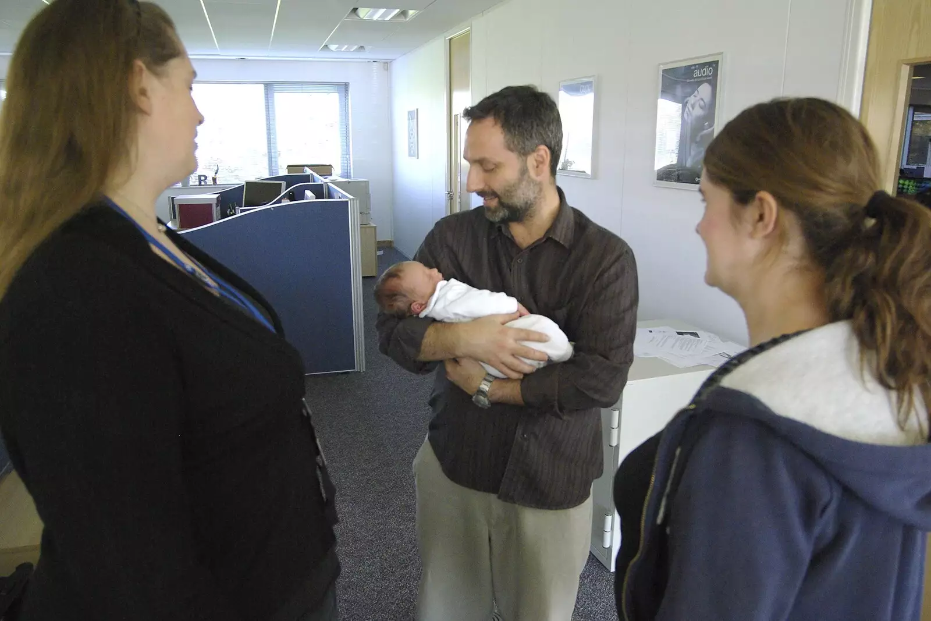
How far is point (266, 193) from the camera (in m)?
5.914
